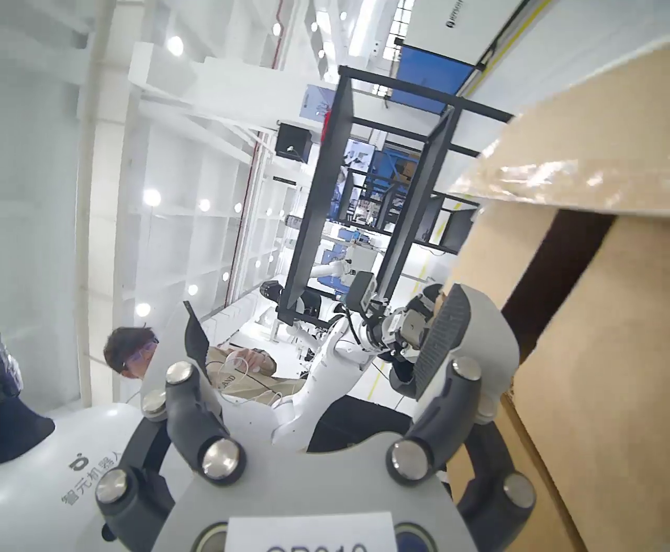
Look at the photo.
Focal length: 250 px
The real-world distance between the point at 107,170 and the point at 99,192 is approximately 1 foot.
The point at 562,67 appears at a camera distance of 4 feet.
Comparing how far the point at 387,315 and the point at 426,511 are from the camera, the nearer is the point at 426,511.
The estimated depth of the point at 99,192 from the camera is 10 feet.
